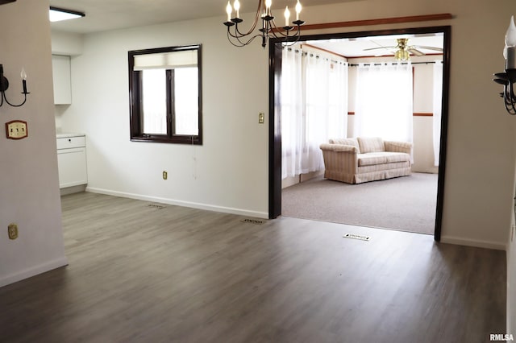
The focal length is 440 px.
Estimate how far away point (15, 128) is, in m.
3.337
